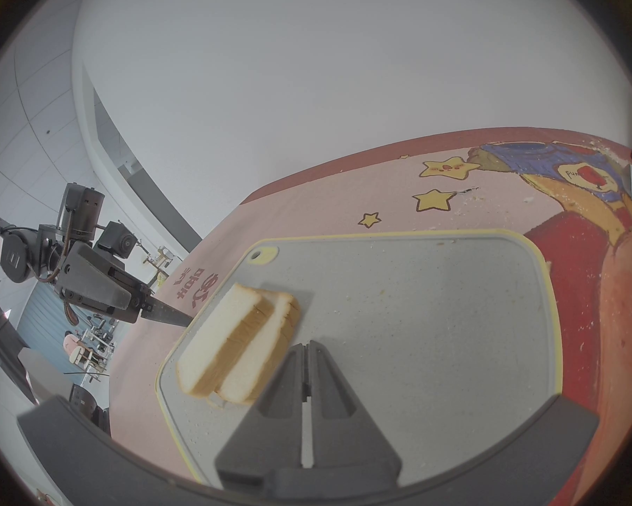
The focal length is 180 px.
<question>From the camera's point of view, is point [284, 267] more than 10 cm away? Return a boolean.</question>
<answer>True</answer>
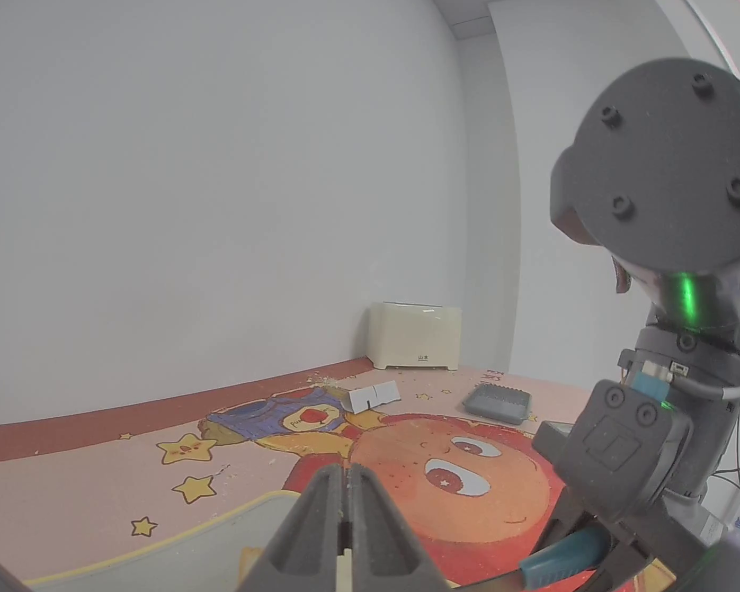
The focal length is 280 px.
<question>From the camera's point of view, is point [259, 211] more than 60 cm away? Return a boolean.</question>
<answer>False</answer>
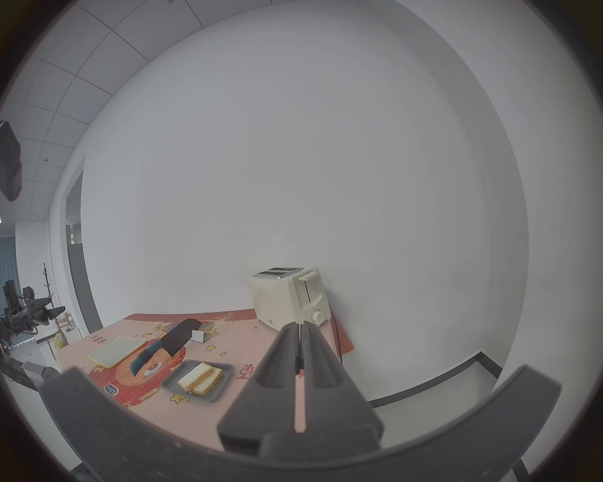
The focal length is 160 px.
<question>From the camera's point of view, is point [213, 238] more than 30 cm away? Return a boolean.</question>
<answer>True</answer>
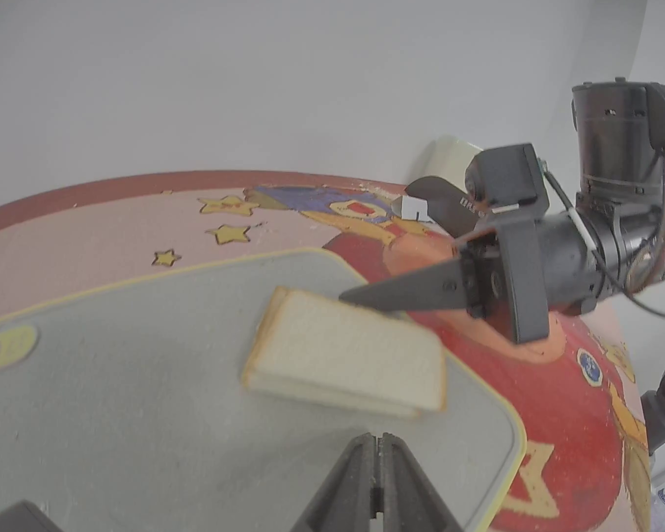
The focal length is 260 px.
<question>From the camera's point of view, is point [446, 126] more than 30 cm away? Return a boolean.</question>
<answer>True</answer>
